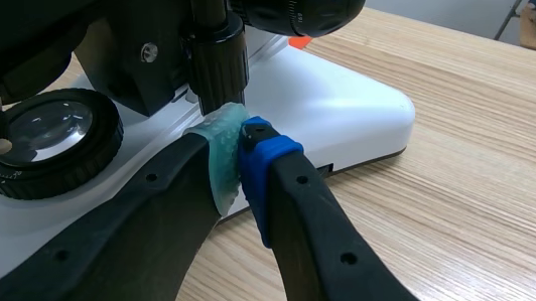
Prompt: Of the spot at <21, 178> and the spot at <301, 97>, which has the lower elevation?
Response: The spot at <301, 97>

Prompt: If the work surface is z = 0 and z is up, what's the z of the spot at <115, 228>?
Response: 6.0 inches

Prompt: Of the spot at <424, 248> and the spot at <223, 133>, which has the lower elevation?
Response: The spot at <424, 248>

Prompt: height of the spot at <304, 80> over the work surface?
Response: 2.2 inches

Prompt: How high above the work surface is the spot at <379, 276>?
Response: 6.0 inches

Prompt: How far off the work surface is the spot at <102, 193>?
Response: 2.7 inches

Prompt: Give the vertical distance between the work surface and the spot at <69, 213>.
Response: 2.7 inches

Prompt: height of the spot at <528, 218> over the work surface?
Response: 0.0 inches

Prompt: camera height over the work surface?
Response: 8.5 inches

